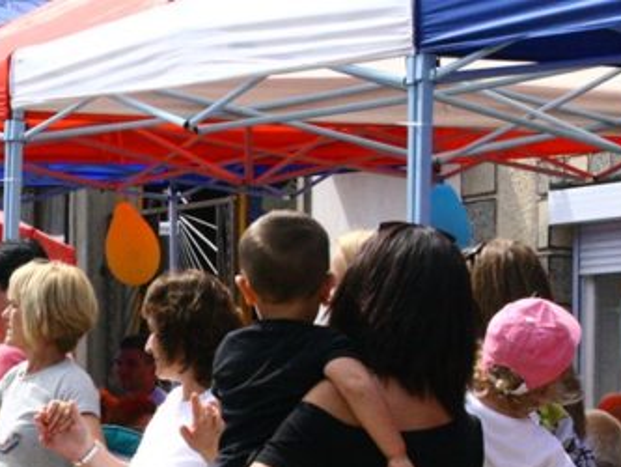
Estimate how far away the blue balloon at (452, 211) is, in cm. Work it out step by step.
Endpoints: (433, 184), (464, 249)
True span ≈ 33.2 cm
Apparent span = √((464 - 433)² + (249 - 184)²) = 72 px
Focal length ≈ 3150 px
Distance from the camera = focal length · true span / apparent span = 3150 · 33.2 / 72 = 1452.5 cm
